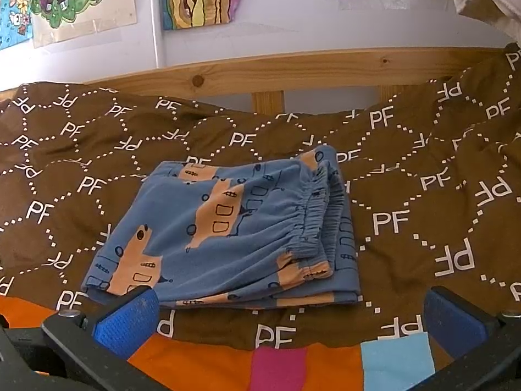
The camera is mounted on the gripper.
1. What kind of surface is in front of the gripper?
A bed with a brown patterned cover
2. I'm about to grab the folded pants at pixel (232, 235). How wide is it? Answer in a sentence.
That'd be about 21.7 cm.
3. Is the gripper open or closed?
The gripper is open.
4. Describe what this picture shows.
A folded blue garment with an orange animal print and an elastic waistband lies on a brown cover patterned with the letters PF, between two blue-padded gripper fingers, with a wooden rail and colourful pictures on the wall behind.
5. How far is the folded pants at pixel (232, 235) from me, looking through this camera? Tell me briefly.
Estimated at 35.0 cm.
